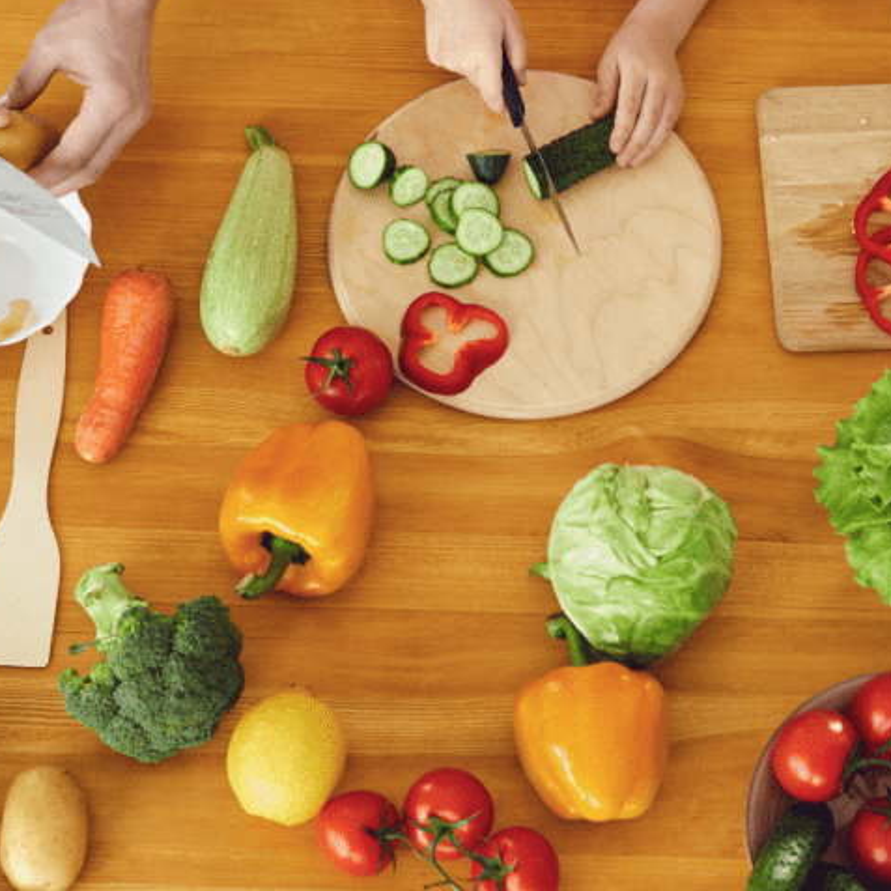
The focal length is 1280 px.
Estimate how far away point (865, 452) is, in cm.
88.7
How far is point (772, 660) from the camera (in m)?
0.954
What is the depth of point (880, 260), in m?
1.048
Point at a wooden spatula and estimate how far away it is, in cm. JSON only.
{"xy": [27, 523], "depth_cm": 98.5}
